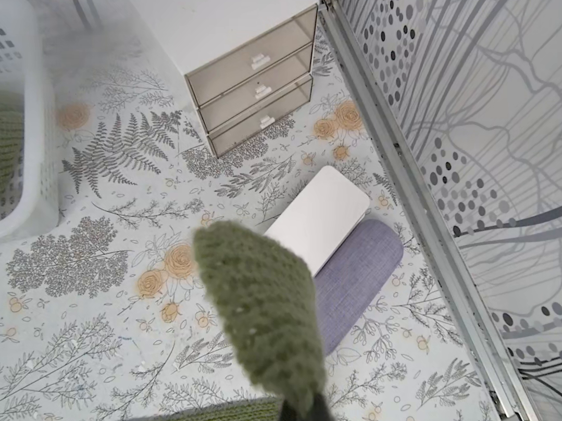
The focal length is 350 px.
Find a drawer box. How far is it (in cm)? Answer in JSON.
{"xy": [291, 67], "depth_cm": 40.4}
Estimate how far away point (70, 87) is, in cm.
47.0
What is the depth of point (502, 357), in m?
0.428
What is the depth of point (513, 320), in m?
0.417
